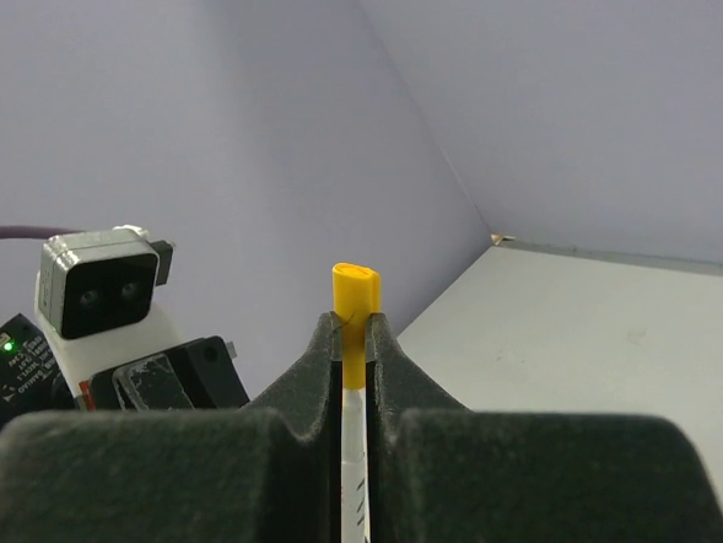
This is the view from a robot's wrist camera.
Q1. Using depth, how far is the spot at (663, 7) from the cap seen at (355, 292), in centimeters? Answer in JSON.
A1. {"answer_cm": 49.3}

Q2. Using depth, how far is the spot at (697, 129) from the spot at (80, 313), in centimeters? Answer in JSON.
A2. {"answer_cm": 58.2}

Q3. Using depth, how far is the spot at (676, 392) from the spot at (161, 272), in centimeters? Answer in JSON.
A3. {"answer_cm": 49.5}

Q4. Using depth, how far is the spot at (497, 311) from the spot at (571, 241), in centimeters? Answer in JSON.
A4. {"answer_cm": 17.1}

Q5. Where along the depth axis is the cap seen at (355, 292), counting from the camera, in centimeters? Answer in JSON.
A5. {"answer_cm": 14.0}

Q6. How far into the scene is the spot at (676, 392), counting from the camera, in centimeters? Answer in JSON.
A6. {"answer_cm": 47.9}

